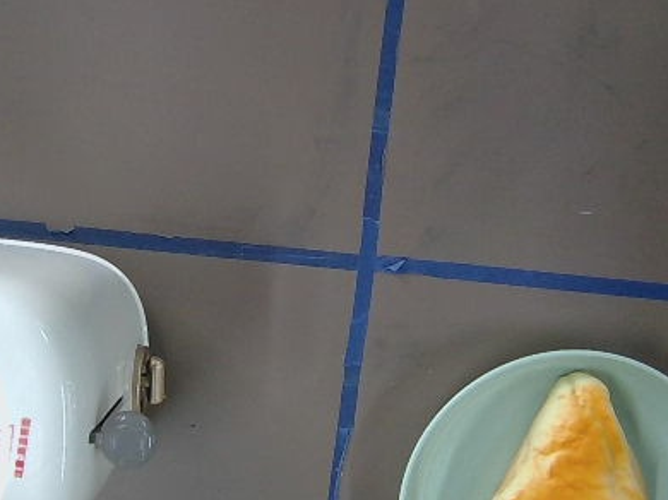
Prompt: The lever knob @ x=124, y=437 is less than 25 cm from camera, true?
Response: No

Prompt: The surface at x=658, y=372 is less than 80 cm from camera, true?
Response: Yes

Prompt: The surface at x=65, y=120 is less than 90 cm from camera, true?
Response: Yes

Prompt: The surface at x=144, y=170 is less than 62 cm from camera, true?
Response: Yes

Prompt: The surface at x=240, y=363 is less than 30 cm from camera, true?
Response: No

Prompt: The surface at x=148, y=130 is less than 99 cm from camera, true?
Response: Yes

